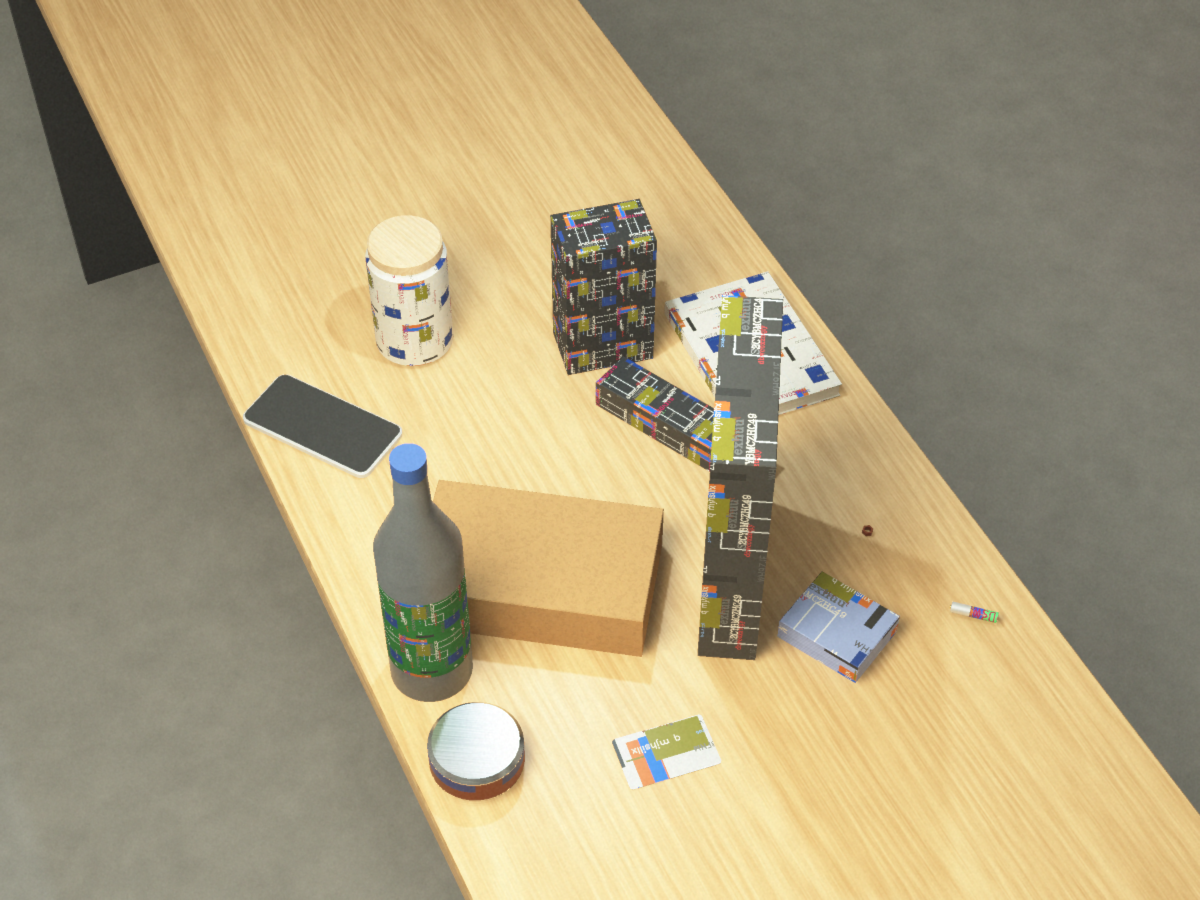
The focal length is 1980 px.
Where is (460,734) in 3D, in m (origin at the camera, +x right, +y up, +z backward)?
(-0.122, -0.249, -1.736)

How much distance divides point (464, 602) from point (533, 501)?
0.18 meters

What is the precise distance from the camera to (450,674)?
1.78m

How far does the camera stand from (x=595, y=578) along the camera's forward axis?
1818 mm

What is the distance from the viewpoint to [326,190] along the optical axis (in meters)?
2.24

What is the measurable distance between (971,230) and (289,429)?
1598 millimetres

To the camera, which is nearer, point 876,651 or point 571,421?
point 876,651

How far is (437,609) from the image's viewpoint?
5.560 ft

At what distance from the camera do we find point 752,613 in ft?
5.82

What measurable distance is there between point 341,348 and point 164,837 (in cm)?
80.5

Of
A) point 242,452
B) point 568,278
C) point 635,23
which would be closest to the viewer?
point 568,278

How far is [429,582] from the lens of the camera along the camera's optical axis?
65.45 inches

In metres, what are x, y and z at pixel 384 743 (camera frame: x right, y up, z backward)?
(-0.285, -0.389, -2.624)

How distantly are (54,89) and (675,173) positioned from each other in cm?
110.0

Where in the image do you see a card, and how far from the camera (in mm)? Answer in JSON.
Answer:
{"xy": [666, 752], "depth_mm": 1765}

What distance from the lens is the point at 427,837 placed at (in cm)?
253.4

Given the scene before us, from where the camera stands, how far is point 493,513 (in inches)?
73.51

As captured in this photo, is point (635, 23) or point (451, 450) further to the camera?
point (635, 23)
